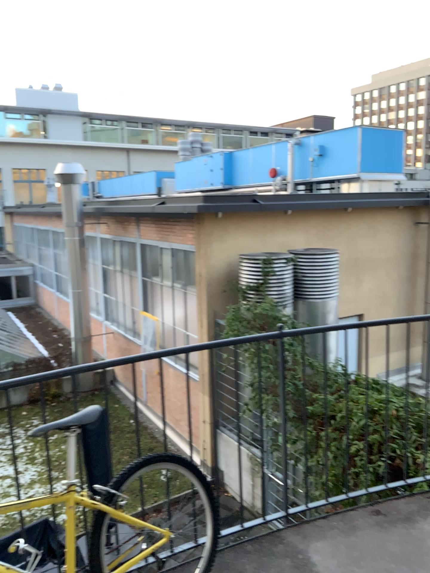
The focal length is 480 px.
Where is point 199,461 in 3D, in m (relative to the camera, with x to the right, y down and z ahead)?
(-0.07, 0.85, 2.25)

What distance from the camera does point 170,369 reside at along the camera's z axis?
2145mm

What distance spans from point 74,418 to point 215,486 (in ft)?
2.64

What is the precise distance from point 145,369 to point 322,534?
124cm

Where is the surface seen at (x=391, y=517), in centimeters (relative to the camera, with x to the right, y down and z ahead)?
(93, 124, 251)

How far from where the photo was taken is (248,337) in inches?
89.9

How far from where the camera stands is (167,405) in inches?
86.0

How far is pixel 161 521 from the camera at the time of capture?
208cm

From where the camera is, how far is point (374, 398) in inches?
104

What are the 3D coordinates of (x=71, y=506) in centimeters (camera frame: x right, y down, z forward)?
(-53, 84, 178)

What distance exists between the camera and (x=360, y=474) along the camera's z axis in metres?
2.65

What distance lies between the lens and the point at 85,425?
192 cm

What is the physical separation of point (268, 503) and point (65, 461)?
1146 millimetres

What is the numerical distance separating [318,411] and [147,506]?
38.7 inches

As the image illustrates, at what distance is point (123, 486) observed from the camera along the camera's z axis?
6.70ft

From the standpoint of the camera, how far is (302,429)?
250 centimetres
